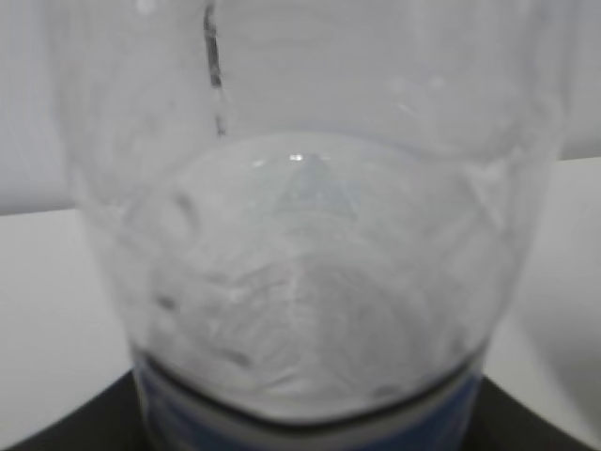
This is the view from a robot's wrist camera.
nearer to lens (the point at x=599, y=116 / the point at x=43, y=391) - The point at x=43, y=391
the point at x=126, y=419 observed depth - 72 mm
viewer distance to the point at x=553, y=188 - 416 mm
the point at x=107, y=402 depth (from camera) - 76 mm
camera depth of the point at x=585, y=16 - 381 mm
